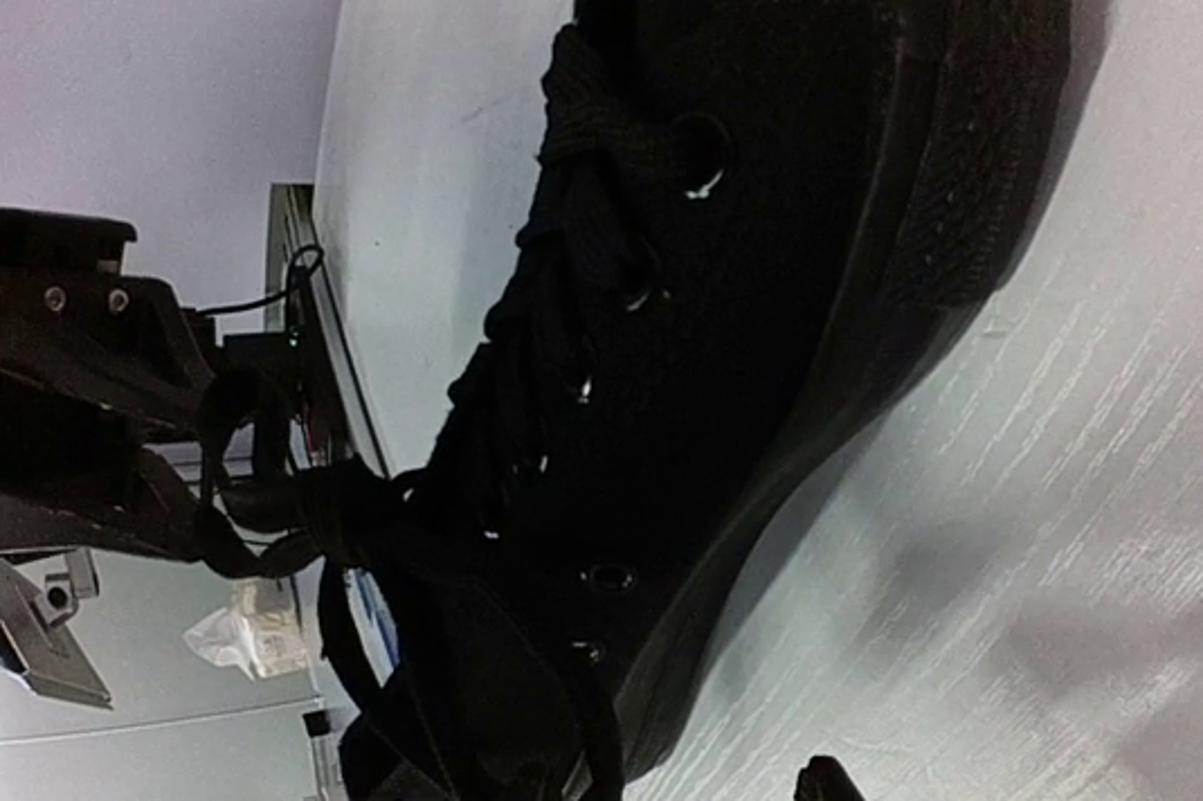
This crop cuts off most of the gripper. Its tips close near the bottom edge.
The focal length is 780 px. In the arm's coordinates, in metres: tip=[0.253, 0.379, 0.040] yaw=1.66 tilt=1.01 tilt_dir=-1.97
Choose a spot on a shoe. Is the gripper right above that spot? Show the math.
Shoe: at (803, 79)
Where the gripper would land: (904, 696)
Offset right in the picture ≈ 0.018 m, after correcting for the viewing angle (in raw pixels, the point is left of the landing spot)
Offset up in the picture ≈ 0.085 m
Picture right, in the arm's axes = (cos(yaw), sin(yaw)) = (cos(1.66), sin(1.66)) = (-0.089, 0.996)
Picture up, in the arm's axes = (-sin(yaw), cos(yaw)) = (-0.996, -0.089)
Move = offset right × picture right + offset up × picture up = 0.018 × (-0.089, 0.996) + 0.085 × (-0.996, -0.089) = (-0.086, 0.010) m
Goal = tip + move = (0.253, 0.379) + (-0.086, 0.010) = (0.167, 0.389) m
Distance to move = √((-0.086)² + 0.010²) = 0.087 m
Lined up (within 0.02 m)? 0.087 ≥ 0.02, so no
